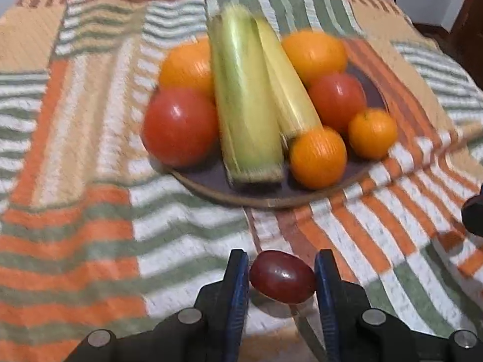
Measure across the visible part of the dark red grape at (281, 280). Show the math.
Physical span ≈ 2.0 cm
Edge pixels: (272, 300), (294, 255)
Span in the image = √((294 − 272)² + (300 − 255)²) = 50 px
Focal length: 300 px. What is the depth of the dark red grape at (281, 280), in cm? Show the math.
Distance from the camera = focal length × physical span / span in the image = 300 × 2.0 / 50 = 12.0 cm
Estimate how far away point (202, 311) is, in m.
0.09
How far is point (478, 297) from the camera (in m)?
0.16
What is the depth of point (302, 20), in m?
0.36
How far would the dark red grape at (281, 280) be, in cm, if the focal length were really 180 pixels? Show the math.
Distance from the camera = focal length × physical span / span in the image = 180 × 2.0 / 50 = 7.2 cm
